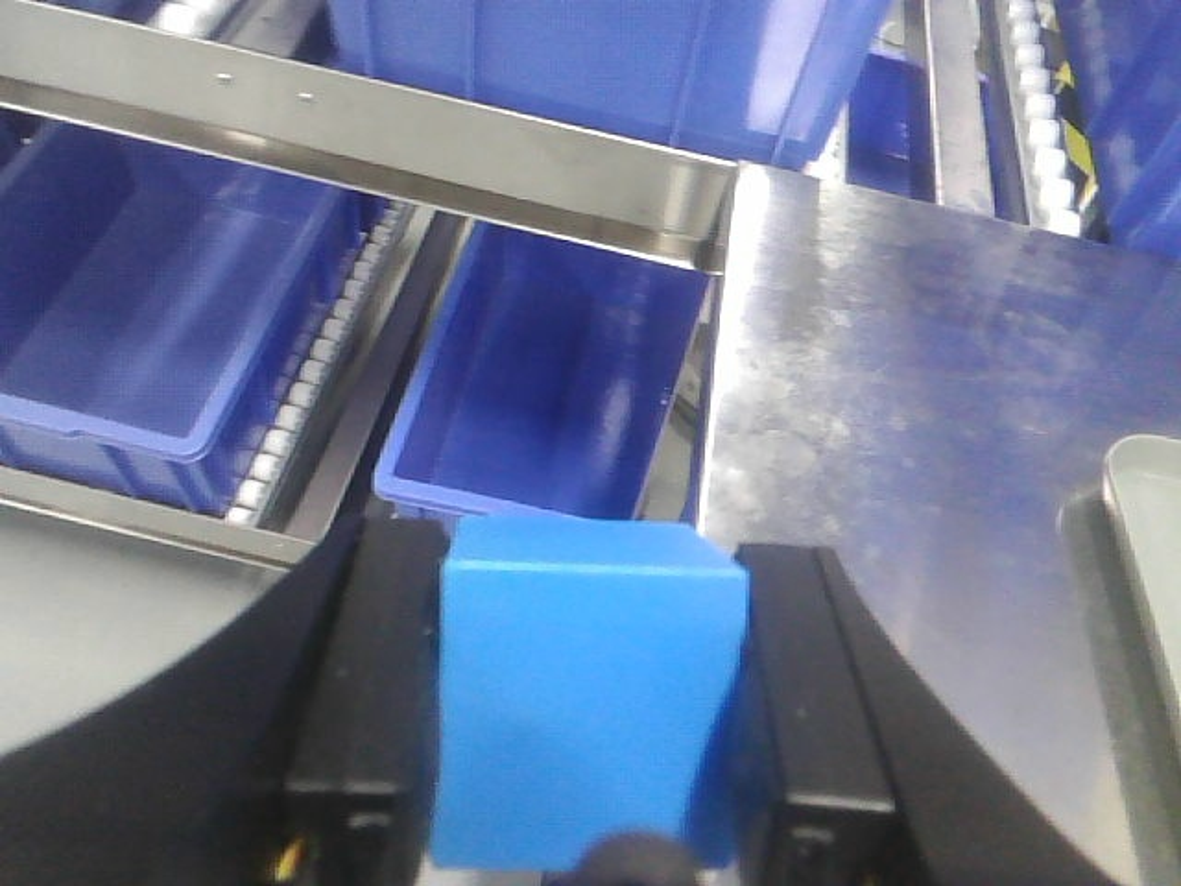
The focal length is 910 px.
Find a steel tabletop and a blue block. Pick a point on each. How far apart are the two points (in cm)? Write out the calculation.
Steel tabletop: pixel (905, 370), depth ~ 43.4 cm
Blue block: pixel (587, 693), depth ~ 9.9 cm
Difference across the image ~ 16.4 cm
Depth difference = 43.4 - 9.9 = 33.5 cm
Total distance = sqrt(difference across the image**2 + depth difference**2) = sqrt(16.4**2 + 33.5**2) = 37.3 cm
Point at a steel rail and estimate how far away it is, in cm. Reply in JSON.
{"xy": [371, 130], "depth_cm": 53.7}
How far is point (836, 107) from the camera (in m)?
0.504
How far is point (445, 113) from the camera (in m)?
0.516
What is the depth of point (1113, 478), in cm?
40.1
